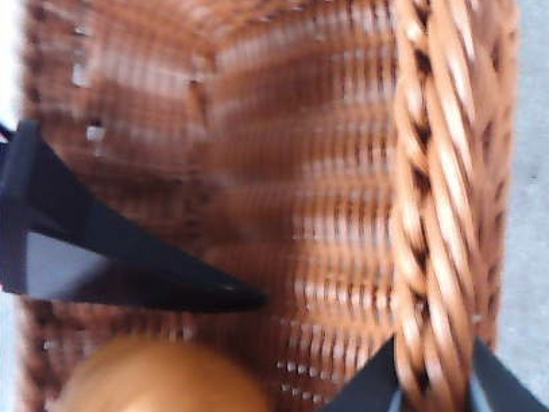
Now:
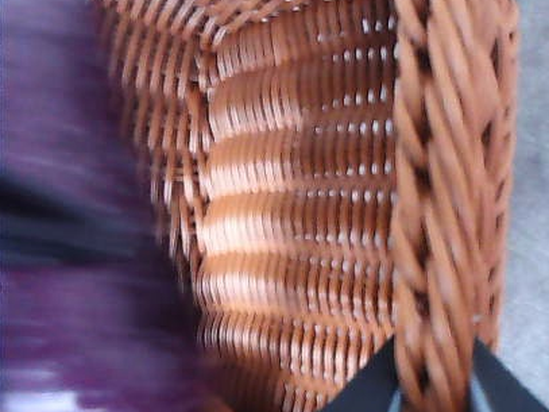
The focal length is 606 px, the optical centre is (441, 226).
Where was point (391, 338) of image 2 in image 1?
moved
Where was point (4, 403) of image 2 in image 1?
out of view
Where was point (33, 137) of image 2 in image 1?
out of view
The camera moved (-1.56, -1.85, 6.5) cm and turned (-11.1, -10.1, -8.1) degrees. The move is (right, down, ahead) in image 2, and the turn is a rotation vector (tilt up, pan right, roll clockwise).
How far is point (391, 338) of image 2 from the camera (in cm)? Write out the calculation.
Match in image 1: it moved, so can't triangulate
Depth ≈ 12.6 cm
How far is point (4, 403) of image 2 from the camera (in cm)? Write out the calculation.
Match in image 1: out of view, so can't triangulate
Depth ≈ 18.2 cm
